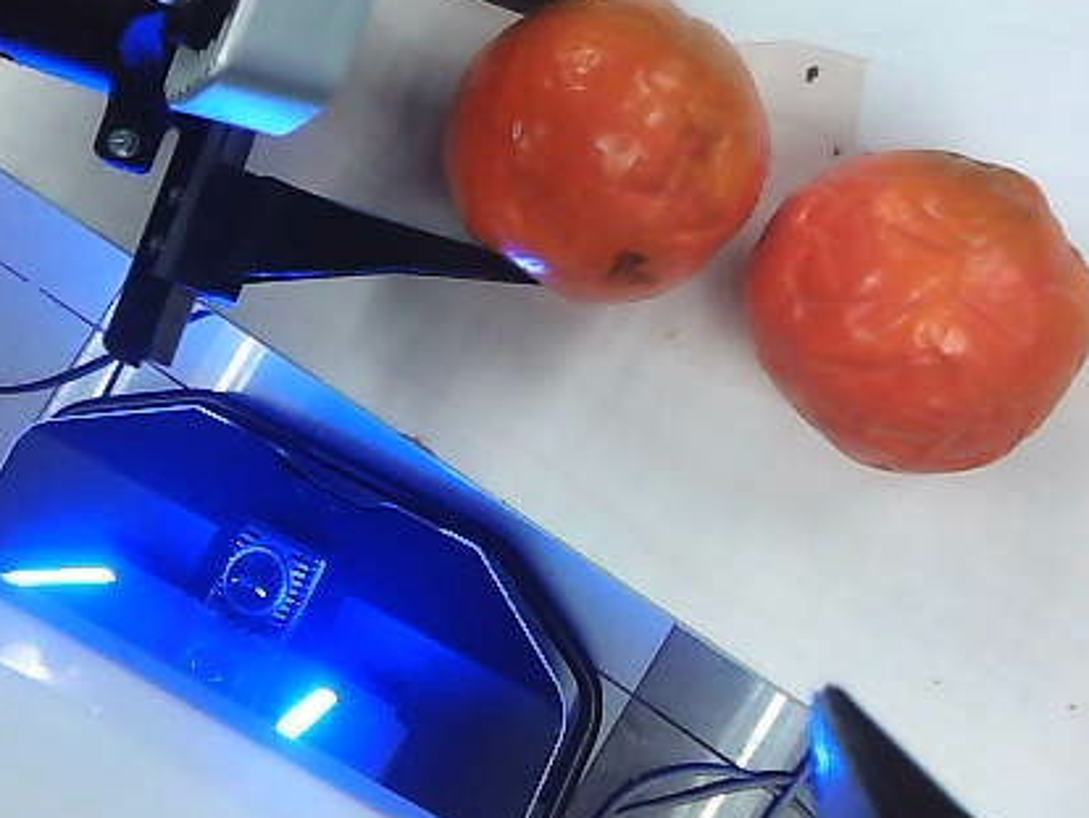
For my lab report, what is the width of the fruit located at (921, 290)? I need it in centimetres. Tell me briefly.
The physical width of the fruit located at (921, 290) comes out to 7.1cm.
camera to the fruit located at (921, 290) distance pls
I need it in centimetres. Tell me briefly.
Seen from the camera, the fruit located at (921, 290) lies at a depth of 25.9cm.
